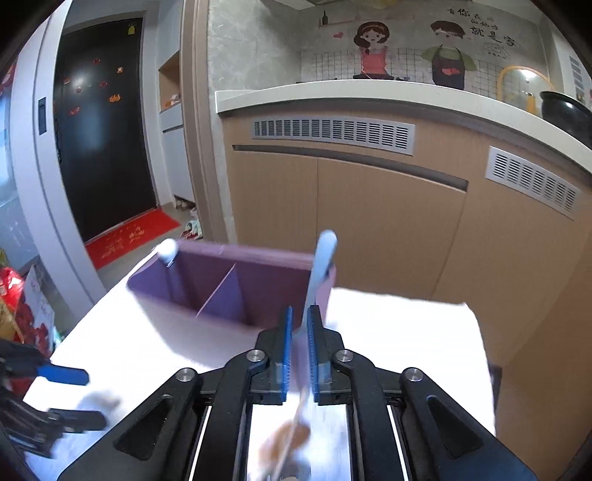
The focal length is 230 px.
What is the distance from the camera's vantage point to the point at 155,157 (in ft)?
5.71

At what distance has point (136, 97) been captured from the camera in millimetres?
1369

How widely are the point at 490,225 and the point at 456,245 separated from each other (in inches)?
4.41

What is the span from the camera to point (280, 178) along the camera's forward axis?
2.625 ft

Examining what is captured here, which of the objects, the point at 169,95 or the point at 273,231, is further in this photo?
the point at 169,95

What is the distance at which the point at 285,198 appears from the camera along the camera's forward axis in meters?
0.83

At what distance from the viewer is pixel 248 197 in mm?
969

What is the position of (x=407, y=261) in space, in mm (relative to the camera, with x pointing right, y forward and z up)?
(327, 622, -31)

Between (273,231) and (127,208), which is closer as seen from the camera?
(273,231)

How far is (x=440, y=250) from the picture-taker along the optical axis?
1.752ft

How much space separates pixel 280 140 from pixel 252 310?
25.78 inches

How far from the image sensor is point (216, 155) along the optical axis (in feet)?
2.97

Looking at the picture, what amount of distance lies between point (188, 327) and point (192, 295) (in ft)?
0.33

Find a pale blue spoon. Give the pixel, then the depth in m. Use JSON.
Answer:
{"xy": [321, 270], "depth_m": 0.183}

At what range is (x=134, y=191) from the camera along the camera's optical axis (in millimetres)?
1773

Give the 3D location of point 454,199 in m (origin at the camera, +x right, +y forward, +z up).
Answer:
(0.386, 0.454, 0.128)

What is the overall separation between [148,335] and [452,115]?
0.71 m

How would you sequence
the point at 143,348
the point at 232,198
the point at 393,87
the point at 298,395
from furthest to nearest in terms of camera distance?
1. the point at 232,198
2. the point at 393,87
3. the point at 143,348
4. the point at 298,395
